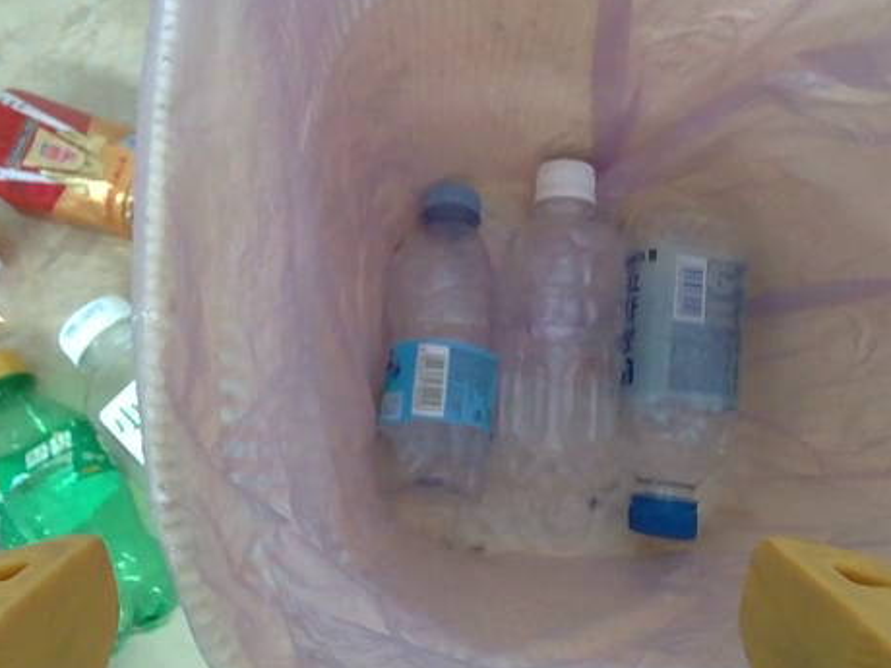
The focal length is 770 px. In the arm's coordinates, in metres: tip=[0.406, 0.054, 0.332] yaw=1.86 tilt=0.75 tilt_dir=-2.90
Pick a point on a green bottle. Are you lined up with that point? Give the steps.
Green bottle: at (47, 481)
Going straight down, the gripper lands at: (404, 530)
Offset right in the picture ≈ -0.164 m
Offset up in the picture ≈ 0.021 m
Picture right, in the arm's axes = (cos(yaw), sin(yaw)) = (cos(1.86), sin(1.86)) = (-0.285, 0.958)
Picture up, in the arm's axes = (-sin(yaw), cos(yaw)) = (-0.958, -0.285)
Move = offset right · picture right + offset up · picture up = -0.164 · (-0.285, 0.958) + 0.021 · (-0.958, -0.285) = (0.027, -0.163) m
Goal = tip + move = (0.406, 0.054) + (0.027, -0.163) = (0.433, -0.109) m
Distance to move = √(0.027² + (-0.163)²) = 0.165 m
Lined up (within 0.02 m)? 0.165 ≥ 0.02, so no
